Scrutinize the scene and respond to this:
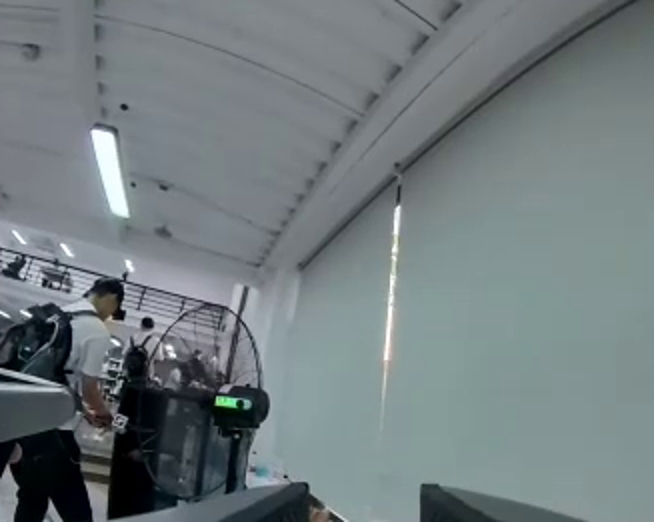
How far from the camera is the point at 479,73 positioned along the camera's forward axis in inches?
52.91

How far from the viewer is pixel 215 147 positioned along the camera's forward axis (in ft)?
7.985

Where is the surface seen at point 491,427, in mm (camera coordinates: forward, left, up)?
(746, -509, -500)

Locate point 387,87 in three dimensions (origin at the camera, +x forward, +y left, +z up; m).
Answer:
(1.813, -0.347, 1.106)

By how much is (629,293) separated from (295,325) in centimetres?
270.5

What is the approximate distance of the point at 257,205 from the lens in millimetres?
3054

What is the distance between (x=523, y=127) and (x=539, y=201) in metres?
0.407

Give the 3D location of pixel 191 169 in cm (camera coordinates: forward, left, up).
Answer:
(266.5, 121.4, 85.1)

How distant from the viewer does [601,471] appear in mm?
415

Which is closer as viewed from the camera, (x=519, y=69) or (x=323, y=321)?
(x=519, y=69)

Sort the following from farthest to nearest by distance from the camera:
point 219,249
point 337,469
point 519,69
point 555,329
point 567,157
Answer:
point 219,249, point 337,469, point 519,69, point 567,157, point 555,329

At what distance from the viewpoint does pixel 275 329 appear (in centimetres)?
303.2

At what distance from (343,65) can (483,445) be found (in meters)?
2.076

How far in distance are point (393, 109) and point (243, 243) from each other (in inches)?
99.22

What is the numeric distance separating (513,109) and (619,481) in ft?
4.742

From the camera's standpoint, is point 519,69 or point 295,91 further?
point 295,91

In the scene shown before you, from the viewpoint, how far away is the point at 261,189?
285.4cm

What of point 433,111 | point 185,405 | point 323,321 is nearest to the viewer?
point 433,111

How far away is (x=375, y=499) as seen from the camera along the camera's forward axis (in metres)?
1.060

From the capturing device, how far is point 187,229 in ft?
11.634

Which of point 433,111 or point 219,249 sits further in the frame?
point 219,249

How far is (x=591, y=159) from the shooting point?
765 millimetres

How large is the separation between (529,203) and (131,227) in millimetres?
4125
